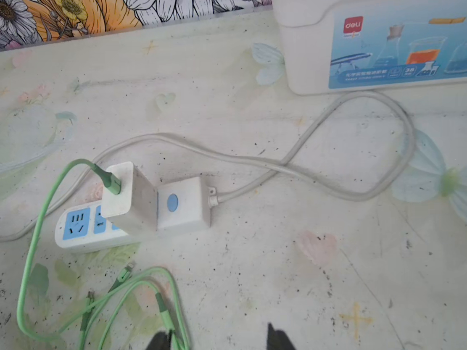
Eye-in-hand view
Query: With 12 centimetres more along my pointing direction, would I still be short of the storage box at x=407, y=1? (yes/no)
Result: Yes.
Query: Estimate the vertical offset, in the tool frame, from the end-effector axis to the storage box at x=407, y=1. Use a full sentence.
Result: For the arm to point straight at the storage box at x=407, y=1, its up/down shift in the gripper frame is 10.9 centimetres up.
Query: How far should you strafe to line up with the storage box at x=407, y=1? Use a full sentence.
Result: For the fingers to line up with the storage box at x=407, y=1, the hand should shift 15.7 centimetres right.
